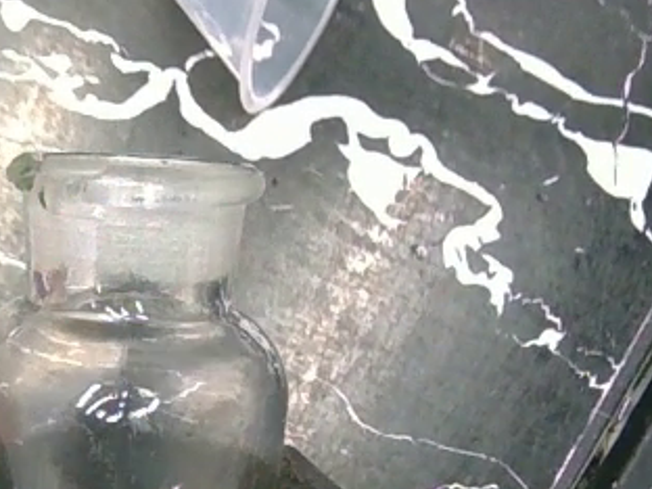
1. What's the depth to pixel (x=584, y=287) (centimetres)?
24.6
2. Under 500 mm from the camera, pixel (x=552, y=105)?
Yes.
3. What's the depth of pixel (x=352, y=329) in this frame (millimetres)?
232
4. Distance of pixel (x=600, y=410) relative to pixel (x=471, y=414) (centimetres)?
3.4
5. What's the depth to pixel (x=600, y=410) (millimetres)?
247
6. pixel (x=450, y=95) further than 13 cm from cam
Yes.
